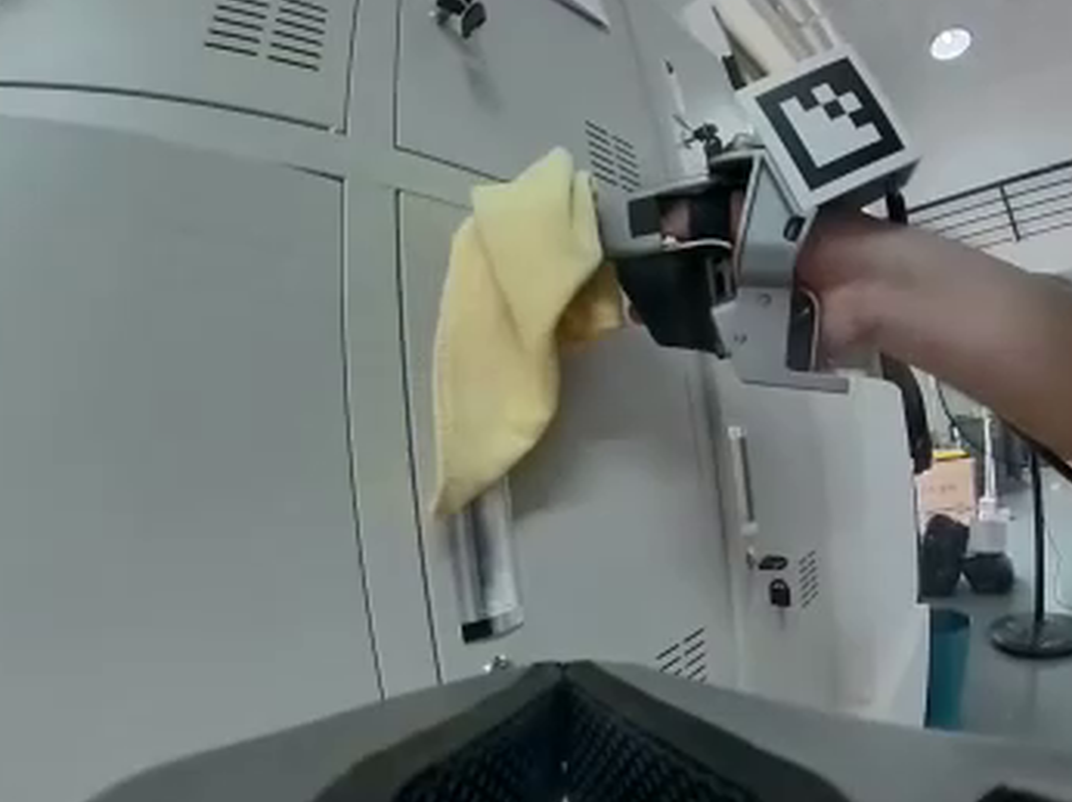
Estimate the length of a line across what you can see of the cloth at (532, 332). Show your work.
True size ~ 8.9 cm
Endpoints: (438, 331), (599, 334)
Size in the image = sqrt((599 - 438)**2 + (334 - 331)**2) = 161 px
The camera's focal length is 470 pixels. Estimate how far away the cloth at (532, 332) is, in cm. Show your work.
Depth = focal length * true size / size in the image = 470 * 8.9 / 161 = 26.0 cm
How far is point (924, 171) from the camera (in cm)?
455.4
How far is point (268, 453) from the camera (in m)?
0.185
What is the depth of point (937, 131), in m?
4.241
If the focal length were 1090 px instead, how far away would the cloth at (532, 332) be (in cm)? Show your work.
Depth = focal length * true size / size in the image = 1090 * 8.9 / 161 = 60.3 cm
